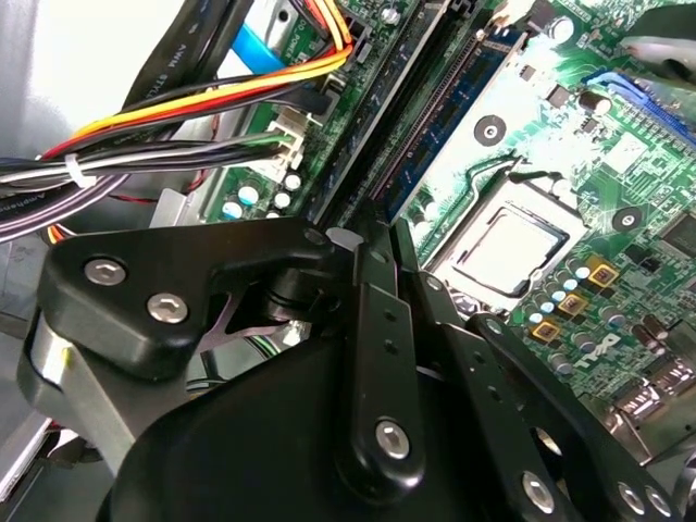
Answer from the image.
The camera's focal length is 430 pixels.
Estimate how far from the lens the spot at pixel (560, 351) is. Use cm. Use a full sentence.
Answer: Looking through the camera, the spot at pixel (560, 351) is about 22.0 cm away.
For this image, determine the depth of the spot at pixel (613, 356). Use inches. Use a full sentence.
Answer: In this image, the depth of the spot at pixel (613, 356) is roughly 8.8 in.
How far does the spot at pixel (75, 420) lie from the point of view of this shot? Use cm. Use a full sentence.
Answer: Looking through the camera, the spot at pixel (75, 420) is about 7.4 cm away.
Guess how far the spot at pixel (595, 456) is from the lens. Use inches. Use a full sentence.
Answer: The range from the camera to the spot at pixel (595, 456) is 3.3 in.
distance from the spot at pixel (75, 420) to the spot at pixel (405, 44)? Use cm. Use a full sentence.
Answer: From the spot at pixel (75, 420) to the spot at pixel (405, 44) it is 13.1 cm.
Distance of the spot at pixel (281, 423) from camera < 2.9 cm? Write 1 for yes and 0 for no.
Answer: 0
